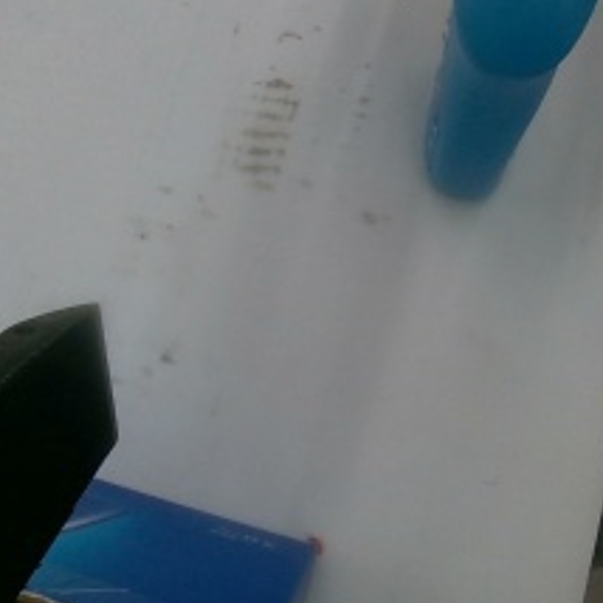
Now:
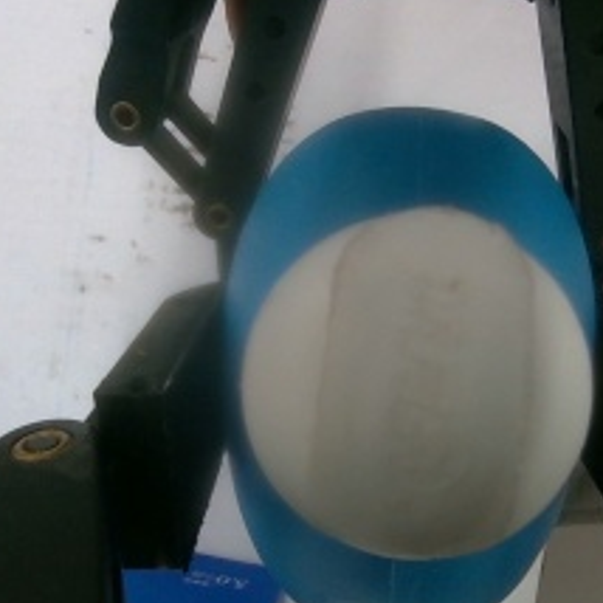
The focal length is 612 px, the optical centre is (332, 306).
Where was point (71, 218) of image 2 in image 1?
[143, 168]
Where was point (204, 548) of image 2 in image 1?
[226, 510]
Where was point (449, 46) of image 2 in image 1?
hidden
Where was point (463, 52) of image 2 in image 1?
hidden
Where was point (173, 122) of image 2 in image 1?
moved
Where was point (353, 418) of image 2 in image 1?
out of view
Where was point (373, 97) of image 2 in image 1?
hidden
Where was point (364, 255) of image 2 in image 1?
out of view
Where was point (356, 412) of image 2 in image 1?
out of view
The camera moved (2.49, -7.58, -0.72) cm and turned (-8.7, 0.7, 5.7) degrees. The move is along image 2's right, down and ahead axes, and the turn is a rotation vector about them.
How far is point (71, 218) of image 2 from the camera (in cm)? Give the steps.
Match in image 1: (143, 168)
Lens distortion: small
Corrected for the turn = (143, 168) rotated by (8.7, -0.7, -5.7) degrees = (108, 87)
Disparity in y = 87 - 218 = -131 px
Pixels from centre = 87 - 306 = -219 px
Depth = (focal length × move down - pixels from centre × move ahead) / disparity = (612 × (-7.58) - (-219) × (-0.72)) / (-131) = (-4638.96 - 157.68) / (-131) = -4796.64 / (-131) = 36.6 cm
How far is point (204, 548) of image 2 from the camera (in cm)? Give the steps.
Match in image 1: (226, 510)
Lens distortion: small
Corrected for the turn = (226, 510) rotated by (8.7, -0.7, -5.7) degrees = (238, 421)
Disparity in y = 421 - 548 = -127 px
Pixels from centre = 421 - 306 = 115 px
Depth = (focal length × move down - pixels from centre × move ahead) / disparity = (612 × (-7.58) - 115 × (-0.72)) / (-127) = (-4638.96 - (-82.8)) / (-127) = -4556.16 / (-127) = 35.9 cm
